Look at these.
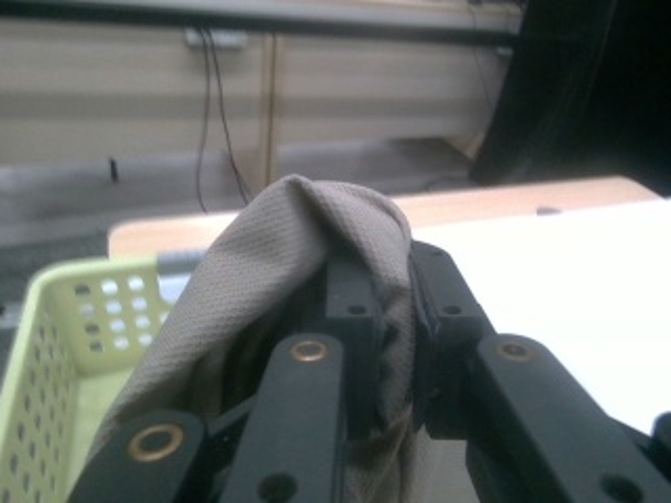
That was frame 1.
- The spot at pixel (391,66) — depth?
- 157.6 cm
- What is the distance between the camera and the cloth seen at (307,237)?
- 9.7 cm
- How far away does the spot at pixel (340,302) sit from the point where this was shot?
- 8.2 cm
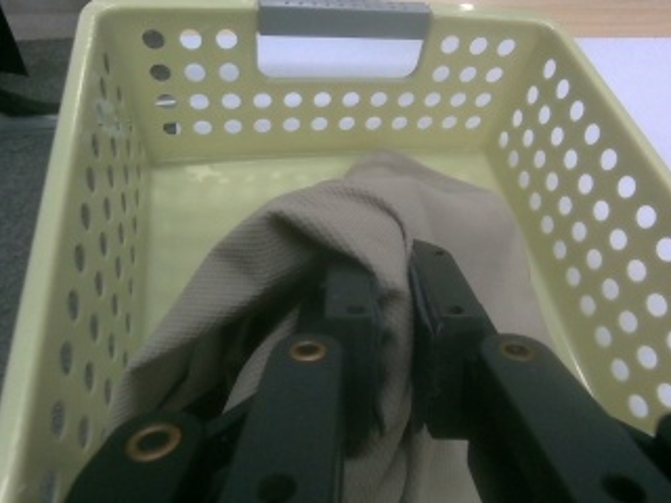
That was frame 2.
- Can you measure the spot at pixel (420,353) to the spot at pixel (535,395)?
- 2.6 cm
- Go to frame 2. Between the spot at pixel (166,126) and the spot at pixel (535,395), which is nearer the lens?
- the spot at pixel (535,395)
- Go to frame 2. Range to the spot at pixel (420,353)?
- 8.3 cm
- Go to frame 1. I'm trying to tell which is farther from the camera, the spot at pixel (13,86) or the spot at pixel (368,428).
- the spot at pixel (13,86)
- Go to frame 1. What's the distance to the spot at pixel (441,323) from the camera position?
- 7.6 cm
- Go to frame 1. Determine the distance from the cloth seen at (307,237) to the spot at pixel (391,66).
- 162.5 cm
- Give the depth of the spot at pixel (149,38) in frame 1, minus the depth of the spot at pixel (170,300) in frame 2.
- 99.6 cm
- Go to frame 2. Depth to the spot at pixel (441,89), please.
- 23.6 cm
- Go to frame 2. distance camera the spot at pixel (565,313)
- 21.2 cm
